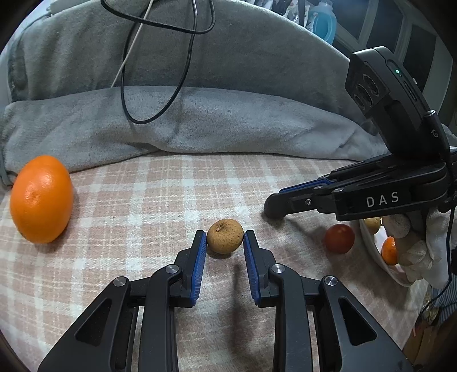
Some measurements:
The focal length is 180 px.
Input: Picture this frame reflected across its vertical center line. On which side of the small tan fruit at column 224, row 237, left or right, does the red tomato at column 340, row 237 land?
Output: Left.
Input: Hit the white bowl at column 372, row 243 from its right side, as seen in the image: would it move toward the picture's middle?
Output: Yes.
